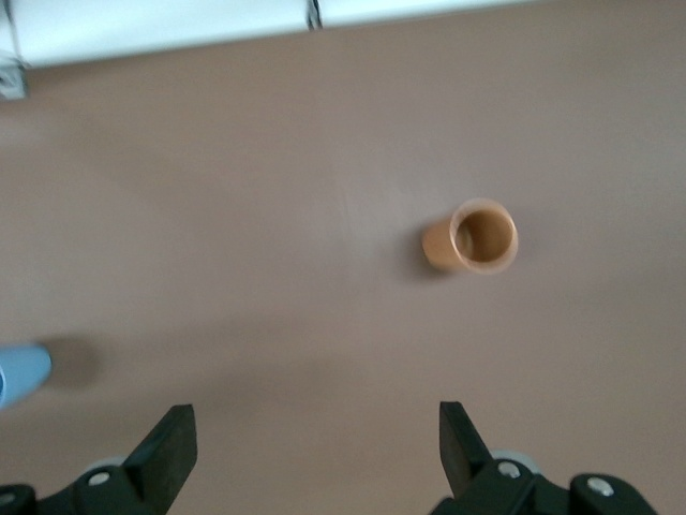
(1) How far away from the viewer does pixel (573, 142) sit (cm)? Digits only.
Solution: 63
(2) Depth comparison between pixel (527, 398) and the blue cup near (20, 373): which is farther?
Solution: pixel (527, 398)
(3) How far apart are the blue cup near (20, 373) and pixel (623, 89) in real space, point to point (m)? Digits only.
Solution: 0.92
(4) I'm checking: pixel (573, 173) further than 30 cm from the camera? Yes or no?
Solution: Yes
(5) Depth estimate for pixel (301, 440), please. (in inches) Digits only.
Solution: 23
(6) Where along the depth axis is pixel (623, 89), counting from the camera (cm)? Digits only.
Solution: 63
